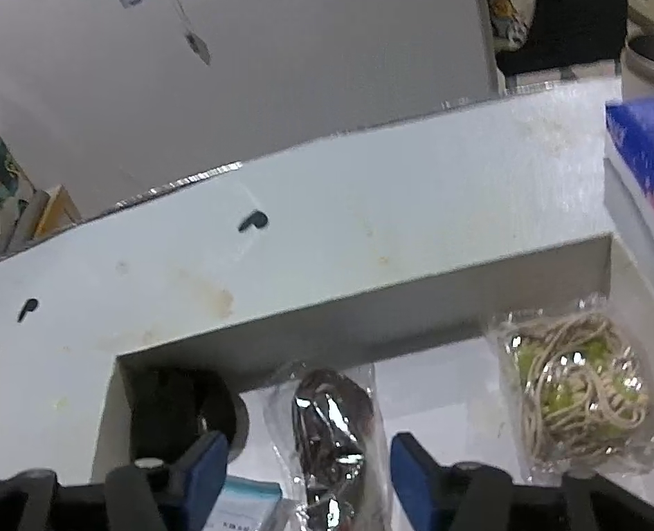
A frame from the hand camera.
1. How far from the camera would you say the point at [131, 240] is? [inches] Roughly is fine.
About 19 in
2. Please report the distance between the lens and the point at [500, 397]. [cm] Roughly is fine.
About 27 cm
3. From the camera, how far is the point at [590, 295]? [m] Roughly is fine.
About 0.29 m
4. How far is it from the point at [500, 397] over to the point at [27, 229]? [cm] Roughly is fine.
About 115 cm
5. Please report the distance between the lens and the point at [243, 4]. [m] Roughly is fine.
About 0.94 m
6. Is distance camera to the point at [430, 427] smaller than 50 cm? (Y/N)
Y
